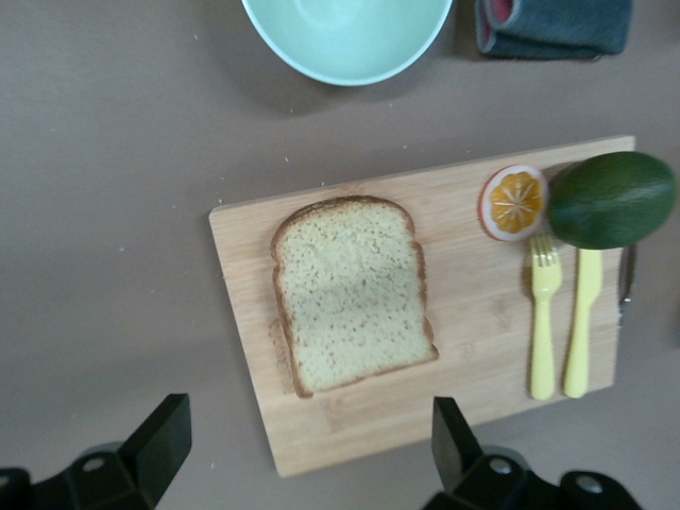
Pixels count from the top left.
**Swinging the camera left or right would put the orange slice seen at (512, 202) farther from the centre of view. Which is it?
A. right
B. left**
B

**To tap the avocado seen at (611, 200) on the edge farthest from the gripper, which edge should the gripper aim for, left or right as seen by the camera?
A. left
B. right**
B

